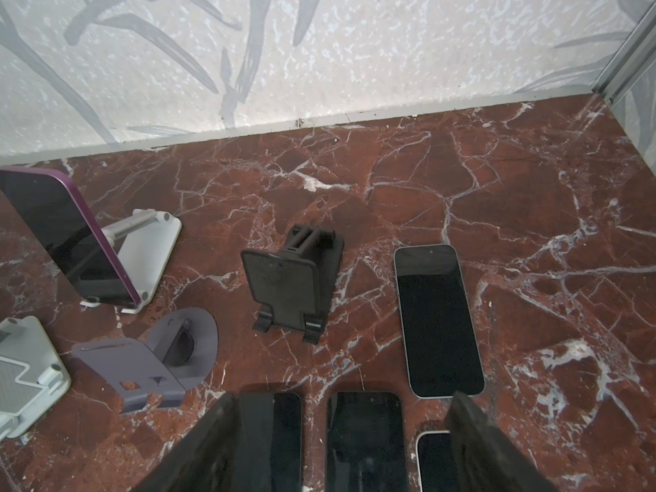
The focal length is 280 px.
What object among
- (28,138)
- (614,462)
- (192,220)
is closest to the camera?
(614,462)

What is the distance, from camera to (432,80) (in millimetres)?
420

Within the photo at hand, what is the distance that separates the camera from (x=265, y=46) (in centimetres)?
37.4

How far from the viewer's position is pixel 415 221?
342 millimetres

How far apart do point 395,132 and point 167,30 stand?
31.7 cm

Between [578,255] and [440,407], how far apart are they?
8.92 inches

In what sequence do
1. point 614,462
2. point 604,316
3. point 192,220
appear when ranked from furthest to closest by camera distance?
1. point 192,220
2. point 604,316
3. point 614,462

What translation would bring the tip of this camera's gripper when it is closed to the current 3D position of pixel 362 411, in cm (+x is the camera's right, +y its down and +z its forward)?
(2.9, 9.3, 16.3)

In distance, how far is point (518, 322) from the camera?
279 mm

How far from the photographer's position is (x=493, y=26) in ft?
1.182

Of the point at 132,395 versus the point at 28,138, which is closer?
the point at 132,395

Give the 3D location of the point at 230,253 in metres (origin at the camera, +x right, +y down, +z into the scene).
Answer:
(-0.121, 0.009, 0.352)

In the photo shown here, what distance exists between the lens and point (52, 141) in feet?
1.591

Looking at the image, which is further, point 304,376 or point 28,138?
point 28,138

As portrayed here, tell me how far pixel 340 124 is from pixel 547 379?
0.390m

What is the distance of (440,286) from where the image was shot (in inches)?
11.64

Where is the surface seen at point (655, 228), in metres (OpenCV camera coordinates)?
(0.379, -0.019, 0.302)

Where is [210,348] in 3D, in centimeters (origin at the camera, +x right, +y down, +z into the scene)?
(-12.5, 10.4, 30.5)

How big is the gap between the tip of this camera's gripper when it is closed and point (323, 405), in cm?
20.2

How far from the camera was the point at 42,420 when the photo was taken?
0.296 m

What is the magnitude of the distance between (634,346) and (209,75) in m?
0.585

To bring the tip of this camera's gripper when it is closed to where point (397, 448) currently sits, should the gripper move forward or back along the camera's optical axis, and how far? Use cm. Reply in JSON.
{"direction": "forward", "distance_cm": 14.7}

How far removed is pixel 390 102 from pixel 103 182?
17.85 inches

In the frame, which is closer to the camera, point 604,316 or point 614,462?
point 614,462

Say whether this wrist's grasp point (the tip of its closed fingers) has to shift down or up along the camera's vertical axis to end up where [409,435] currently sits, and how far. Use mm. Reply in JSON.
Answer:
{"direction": "down", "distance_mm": 114}

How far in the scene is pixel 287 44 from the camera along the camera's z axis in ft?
1.222

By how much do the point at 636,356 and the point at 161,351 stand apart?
0.465m
